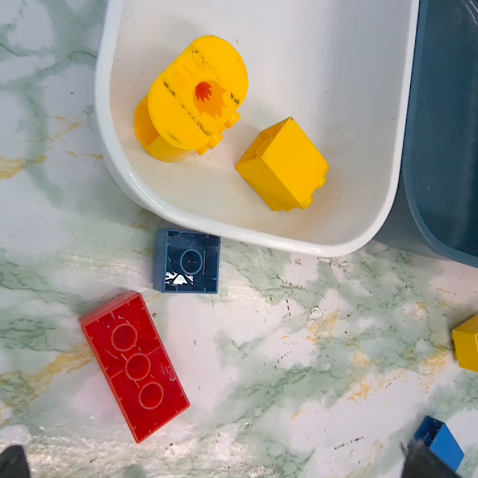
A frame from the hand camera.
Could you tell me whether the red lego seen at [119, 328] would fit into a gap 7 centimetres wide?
yes

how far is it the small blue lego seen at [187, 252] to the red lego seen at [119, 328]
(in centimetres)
Looks like 5.3 centimetres.

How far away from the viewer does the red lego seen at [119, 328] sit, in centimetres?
The depth is 19.3 centimetres.

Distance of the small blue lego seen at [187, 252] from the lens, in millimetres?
It's 215 millimetres away.

